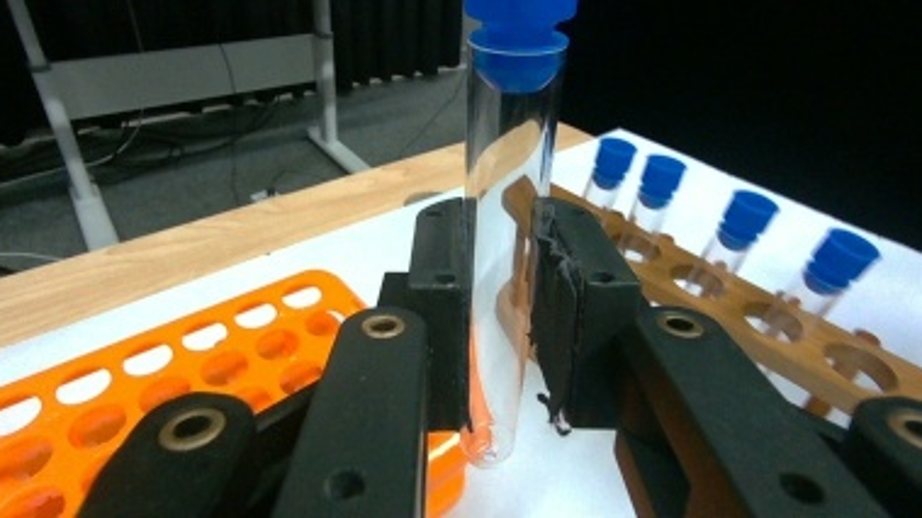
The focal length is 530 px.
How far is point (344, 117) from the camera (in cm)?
212.4
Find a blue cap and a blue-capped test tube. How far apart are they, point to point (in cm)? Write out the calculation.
Blue cap: pixel (748, 215), depth ≈ 19.4 cm
Blue-capped test tube: pixel (616, 151), depth ≈ 22.7 cm
Offset in the image plane ≈ 4.7 cm
Depth offset = 22.7 - 19.4 = 3.3 cm
Total distance = √(offset in the image plane² + depth offset²) = √(4.7² + 3.3²) = 5.7 cm
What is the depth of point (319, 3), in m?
1.603
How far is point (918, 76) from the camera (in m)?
0.733
